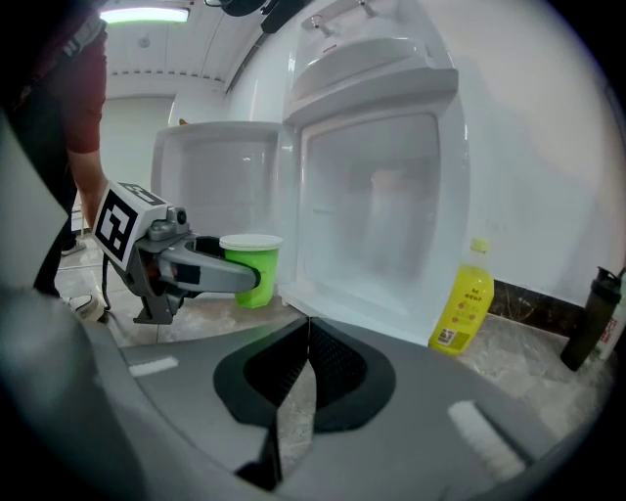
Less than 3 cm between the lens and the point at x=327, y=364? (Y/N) N
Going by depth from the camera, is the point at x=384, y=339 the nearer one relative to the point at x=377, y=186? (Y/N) Y
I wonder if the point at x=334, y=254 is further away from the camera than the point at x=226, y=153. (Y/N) Y
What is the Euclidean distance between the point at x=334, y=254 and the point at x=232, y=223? That's roughly 25.7 cm.
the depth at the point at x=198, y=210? The depth is 27.9 cm.
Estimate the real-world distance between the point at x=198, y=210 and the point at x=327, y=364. Close to 36.2 cm.
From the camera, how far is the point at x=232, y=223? Approximately 30.4 cm.
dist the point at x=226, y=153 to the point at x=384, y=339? Just about 39.3 cm.
